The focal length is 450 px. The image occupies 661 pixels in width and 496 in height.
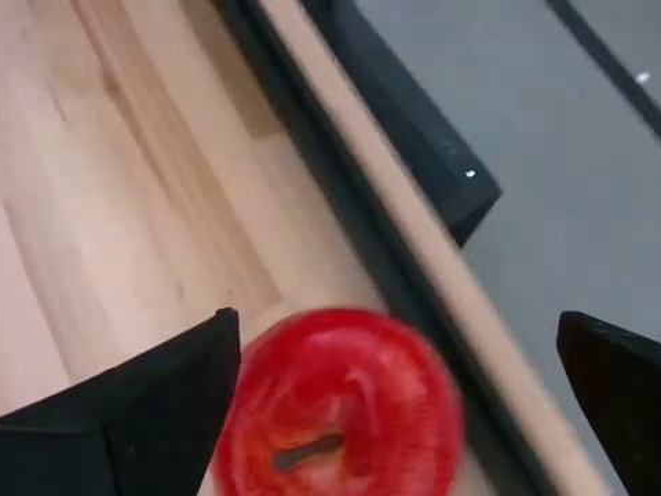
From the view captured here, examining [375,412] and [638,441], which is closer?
[638,441]

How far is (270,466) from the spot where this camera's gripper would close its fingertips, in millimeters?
54

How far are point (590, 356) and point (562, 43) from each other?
139.4 centimetres

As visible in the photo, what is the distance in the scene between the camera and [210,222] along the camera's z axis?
21.6cm

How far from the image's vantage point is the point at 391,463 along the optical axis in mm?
117

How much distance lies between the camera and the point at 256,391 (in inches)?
5.00

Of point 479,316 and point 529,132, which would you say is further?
point 529,132

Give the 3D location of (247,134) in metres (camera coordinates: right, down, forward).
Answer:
(-0.042, -0.058, 0.229)

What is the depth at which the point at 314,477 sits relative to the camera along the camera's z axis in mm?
118

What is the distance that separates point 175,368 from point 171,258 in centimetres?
14.4

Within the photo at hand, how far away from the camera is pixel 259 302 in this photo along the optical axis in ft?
0.668

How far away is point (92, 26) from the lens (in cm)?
25.3

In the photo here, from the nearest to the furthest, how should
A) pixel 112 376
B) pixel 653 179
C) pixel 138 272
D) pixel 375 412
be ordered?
pixel 112 376 → pixel 375 412 → pixel 138 272 → pixel 653 179

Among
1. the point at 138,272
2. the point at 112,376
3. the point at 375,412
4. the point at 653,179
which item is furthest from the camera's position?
the point at 653,179

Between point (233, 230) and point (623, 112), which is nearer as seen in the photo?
point (233, 230)

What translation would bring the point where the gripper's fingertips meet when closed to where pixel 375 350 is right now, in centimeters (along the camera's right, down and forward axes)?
(-0.5, 1.1, 2.2)

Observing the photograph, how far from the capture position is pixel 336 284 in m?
0.205

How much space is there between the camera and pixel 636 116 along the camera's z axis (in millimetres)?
1120

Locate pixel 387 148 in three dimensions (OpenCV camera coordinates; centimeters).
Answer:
(2.7, -4.6, 20.5)

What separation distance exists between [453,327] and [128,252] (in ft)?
0.495

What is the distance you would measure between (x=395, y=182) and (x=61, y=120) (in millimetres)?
174

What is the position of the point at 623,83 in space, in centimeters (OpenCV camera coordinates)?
(80.2, -45.1, 115.0)

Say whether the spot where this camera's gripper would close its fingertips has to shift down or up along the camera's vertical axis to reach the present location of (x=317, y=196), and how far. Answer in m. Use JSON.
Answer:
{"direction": "up", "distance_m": 0.044}

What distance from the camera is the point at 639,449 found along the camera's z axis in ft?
0.249

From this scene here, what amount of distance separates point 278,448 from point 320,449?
0.011 m

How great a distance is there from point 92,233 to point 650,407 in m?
0.223

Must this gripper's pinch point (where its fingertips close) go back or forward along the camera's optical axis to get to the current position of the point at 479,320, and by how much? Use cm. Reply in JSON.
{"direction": "forward", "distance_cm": 7.5}
